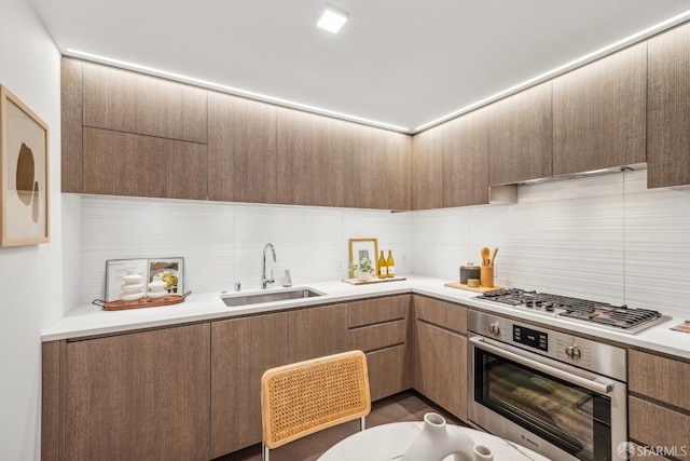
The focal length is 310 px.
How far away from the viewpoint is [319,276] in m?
2.96

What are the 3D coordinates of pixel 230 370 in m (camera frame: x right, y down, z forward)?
(-0.70, 0.85, 1.90)

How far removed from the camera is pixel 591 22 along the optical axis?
152cm

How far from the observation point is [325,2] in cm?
140

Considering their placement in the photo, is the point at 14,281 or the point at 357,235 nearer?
the point at 14,281

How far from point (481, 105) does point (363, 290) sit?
175 cm

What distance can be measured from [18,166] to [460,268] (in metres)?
2.78

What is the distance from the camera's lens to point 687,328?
1.51m

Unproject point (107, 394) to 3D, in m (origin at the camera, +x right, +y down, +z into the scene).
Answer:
(-1.22, 0.84, 1.60)

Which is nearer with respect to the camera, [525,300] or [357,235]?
[525,300]

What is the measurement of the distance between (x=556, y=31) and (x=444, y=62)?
562 millimetres

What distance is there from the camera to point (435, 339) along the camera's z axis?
94.8 inches

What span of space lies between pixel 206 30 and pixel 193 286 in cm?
171

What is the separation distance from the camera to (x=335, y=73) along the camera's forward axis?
203 cm

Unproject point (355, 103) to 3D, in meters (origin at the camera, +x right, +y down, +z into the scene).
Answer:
(0.08, -1.01, 2.49)

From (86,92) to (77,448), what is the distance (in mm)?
1912

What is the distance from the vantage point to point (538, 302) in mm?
1979

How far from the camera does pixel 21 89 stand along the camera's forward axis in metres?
1.28

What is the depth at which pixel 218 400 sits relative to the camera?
1859 millimetres

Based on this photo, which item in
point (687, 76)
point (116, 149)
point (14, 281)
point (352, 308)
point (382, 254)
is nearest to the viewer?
point (14, 281)

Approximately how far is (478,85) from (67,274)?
9.44ft

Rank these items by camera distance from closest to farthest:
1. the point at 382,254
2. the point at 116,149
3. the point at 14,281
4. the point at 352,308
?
1. the point at 14,281
2. the point at 116,149
3. the point at 352,308
4. the point at 382,254

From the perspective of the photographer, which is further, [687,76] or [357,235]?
[357,235]
